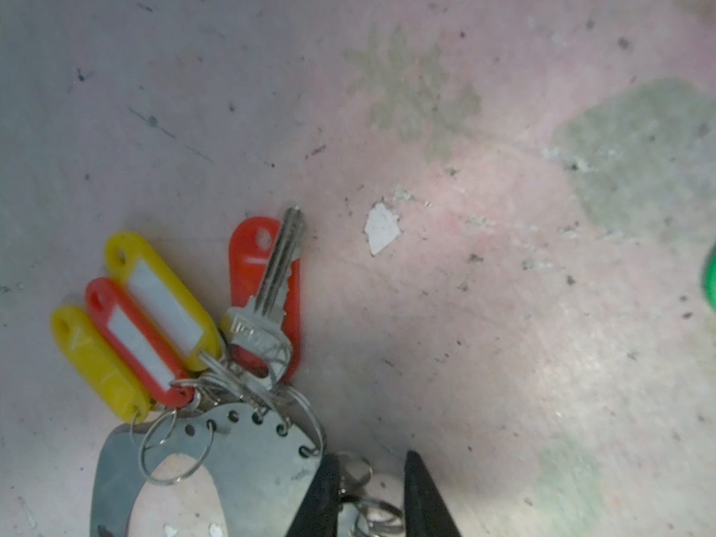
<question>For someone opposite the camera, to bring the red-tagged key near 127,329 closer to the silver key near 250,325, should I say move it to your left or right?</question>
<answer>left</answer>
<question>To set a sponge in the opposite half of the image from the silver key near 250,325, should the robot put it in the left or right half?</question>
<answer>right</answer>
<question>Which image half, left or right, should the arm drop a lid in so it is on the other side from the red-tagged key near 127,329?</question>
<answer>right</answer>
